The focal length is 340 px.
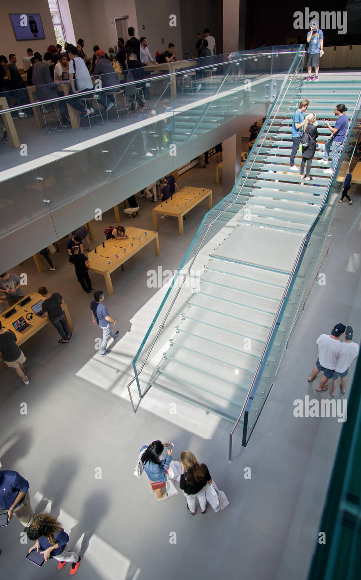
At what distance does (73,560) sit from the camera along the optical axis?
378 centimetres

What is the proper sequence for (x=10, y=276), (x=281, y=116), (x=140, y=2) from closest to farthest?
(x=10, y=276) < (x=281, y=116) < (x=140, y=2)

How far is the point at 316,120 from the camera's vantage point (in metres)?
9.88

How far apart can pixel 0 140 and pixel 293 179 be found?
6.73 metres

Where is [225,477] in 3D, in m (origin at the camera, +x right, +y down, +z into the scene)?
(0.61, 2.56, 4.61)

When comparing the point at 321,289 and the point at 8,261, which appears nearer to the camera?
the point at 8,261

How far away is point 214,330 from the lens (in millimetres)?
6439

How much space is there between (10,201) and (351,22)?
20.2 meters

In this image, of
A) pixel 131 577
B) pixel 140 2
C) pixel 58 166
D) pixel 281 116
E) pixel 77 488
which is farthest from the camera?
pixel 140 2

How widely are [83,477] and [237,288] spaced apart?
14.1 feet

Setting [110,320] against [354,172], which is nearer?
[110,320]

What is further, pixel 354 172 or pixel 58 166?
pixel 354 172

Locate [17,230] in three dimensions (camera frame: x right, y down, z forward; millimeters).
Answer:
(-2461, -889, 5152)

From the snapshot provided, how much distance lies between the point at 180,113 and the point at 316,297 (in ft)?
17.6

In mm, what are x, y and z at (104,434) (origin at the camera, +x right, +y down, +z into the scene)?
(-1197, 2271, 5299)

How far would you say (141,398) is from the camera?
575 centimetres

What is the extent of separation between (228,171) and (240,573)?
1243 centimetres

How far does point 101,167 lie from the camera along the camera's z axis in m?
6.55

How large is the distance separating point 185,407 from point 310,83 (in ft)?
34.3

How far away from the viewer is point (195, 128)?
8.81 metres

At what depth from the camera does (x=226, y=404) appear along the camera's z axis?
539 cm

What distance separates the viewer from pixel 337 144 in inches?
321

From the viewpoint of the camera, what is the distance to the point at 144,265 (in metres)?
9.50
